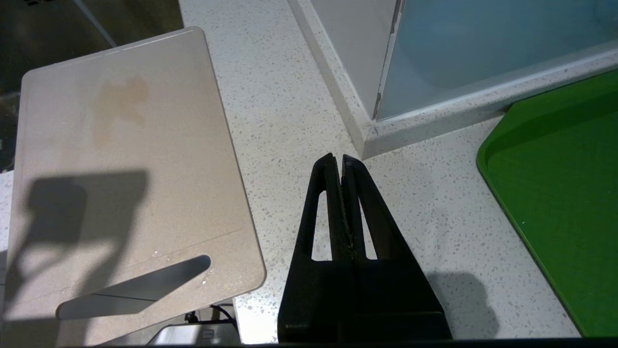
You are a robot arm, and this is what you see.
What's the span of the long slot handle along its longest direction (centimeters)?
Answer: 13.1
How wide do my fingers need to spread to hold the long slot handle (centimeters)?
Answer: 3.2
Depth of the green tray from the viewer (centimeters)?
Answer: 31.7
